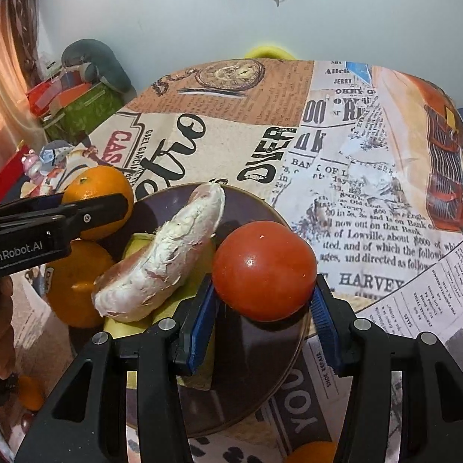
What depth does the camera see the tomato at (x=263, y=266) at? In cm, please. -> 9.2 centimetres
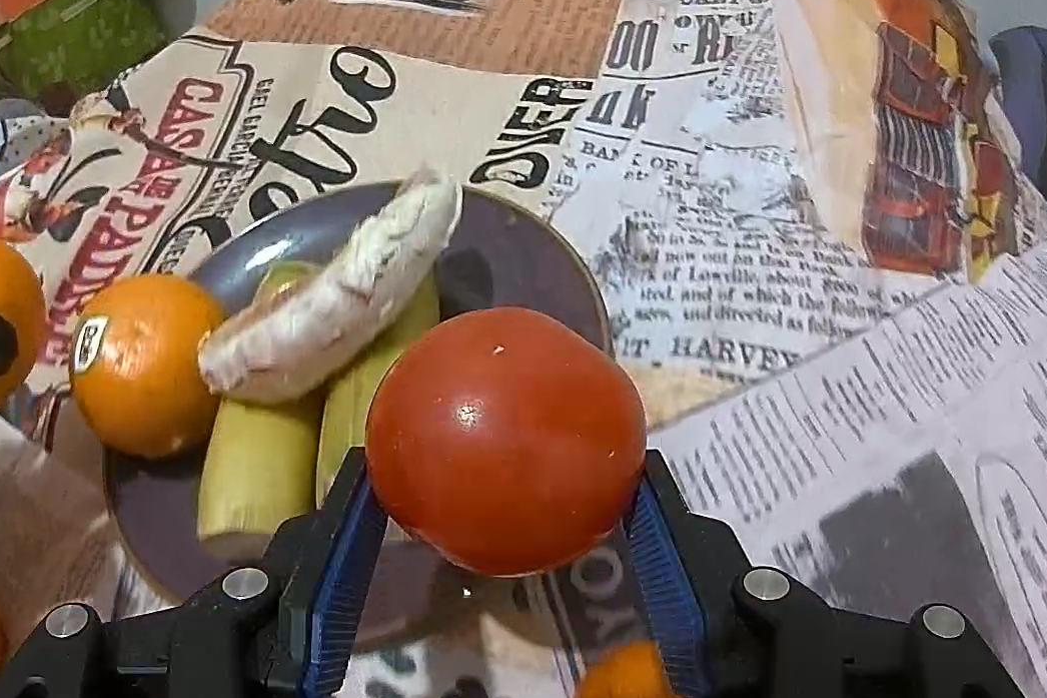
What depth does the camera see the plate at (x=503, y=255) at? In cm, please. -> 23.5 centimetres
